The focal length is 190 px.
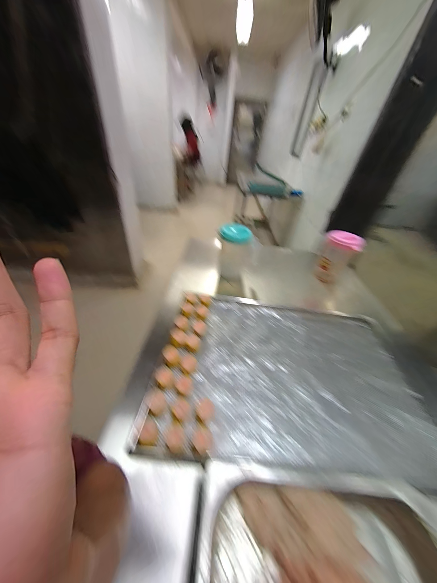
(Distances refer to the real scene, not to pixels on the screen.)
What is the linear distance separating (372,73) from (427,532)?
2.279 m

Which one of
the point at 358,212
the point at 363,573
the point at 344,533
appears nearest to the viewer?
the point at 363,573

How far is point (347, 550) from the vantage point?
25.3 centimetres

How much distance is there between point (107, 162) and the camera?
158.3 cm

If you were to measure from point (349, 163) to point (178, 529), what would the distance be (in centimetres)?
279.2

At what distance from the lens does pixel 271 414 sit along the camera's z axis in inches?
15.51

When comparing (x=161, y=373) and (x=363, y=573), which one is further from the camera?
(x=161, y=373)

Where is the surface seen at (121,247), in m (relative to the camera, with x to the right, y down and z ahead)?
(-1.059, -0.477, 2.065)

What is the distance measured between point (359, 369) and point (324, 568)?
37.6cm

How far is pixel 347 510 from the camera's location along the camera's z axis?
0.296 m

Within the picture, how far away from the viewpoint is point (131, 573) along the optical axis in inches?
11.06

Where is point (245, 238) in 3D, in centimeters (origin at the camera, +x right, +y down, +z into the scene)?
(9.4, -18.5, 65.9)

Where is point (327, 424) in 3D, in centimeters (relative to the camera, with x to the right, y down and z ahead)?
(22.3, 27.1, 38.6)

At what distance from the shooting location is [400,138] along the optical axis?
1591 millimetres

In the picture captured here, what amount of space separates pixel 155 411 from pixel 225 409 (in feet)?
0.450

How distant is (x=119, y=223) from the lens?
2.005m

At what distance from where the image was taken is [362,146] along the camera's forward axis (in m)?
1.773

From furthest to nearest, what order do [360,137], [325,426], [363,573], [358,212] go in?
[358,212] > [360,137] > [325,426] > [363,573]

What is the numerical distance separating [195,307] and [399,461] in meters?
0.538

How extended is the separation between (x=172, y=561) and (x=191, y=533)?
0.040 m

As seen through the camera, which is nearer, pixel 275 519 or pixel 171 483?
pixel 275 519

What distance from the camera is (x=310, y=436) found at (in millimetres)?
365

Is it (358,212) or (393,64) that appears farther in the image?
(358,212)
